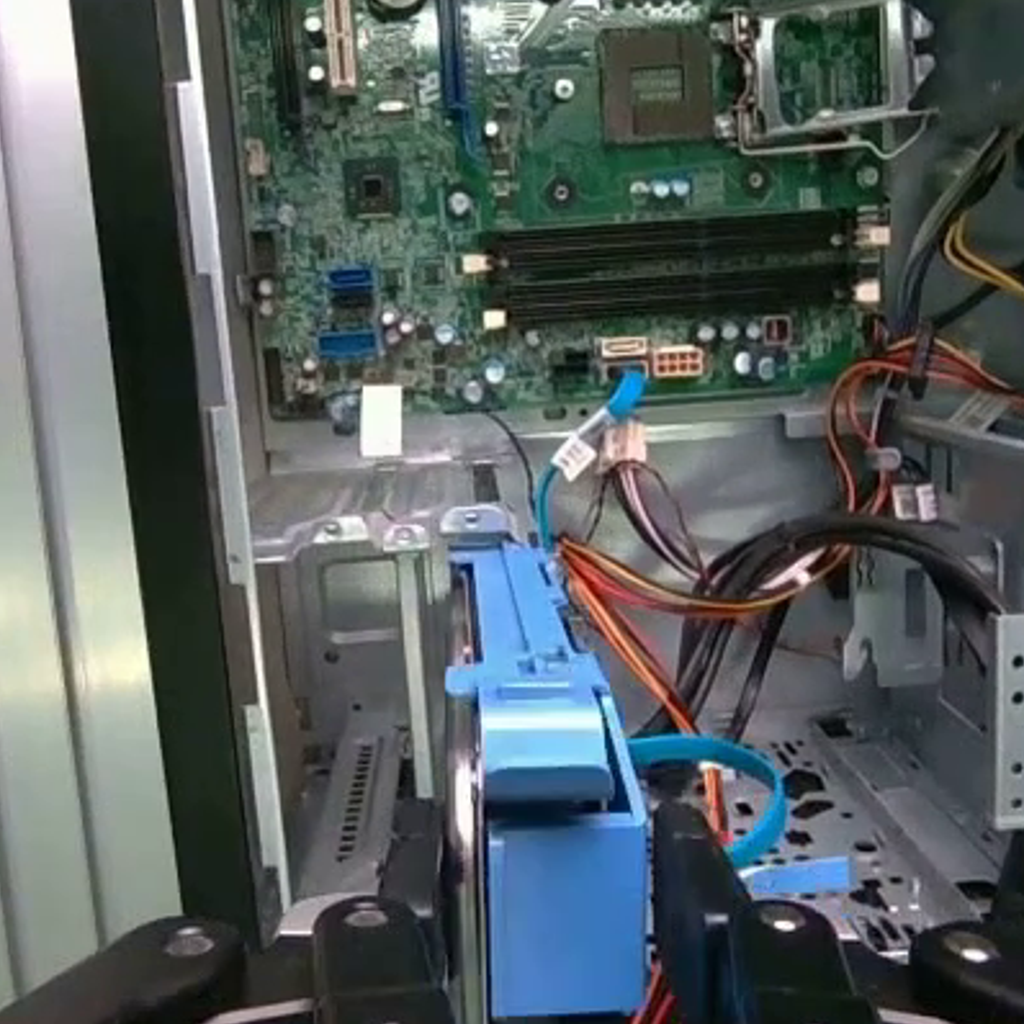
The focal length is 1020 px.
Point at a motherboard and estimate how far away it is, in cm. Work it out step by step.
Position in the image: (551, 65)
Opposite edges: (241, 121), (893, 90)
Apparent size = √((893 − 241)² + (121 − 90)²) = 653 px
Physical size ≈ 24.6 cm
Depth = focal length × physical size ÷ apparent size = 1020 × 24.6 ÷ 653 = 38.4 cm
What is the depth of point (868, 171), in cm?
39.3
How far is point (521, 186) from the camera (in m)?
0.393
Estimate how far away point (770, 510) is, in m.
0.427
